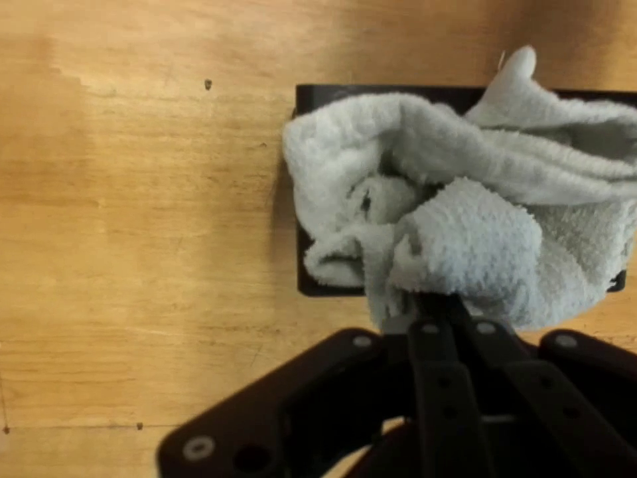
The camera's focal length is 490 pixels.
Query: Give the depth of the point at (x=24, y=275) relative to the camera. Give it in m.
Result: 0.318 m
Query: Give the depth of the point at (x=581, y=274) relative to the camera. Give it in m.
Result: 0.169 m
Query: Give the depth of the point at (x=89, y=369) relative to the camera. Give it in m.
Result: 0.333 m
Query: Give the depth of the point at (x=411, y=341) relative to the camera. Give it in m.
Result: 0.120 m
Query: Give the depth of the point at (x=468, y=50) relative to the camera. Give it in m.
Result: 0.299 m
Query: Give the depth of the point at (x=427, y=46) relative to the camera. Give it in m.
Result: 0.297 m
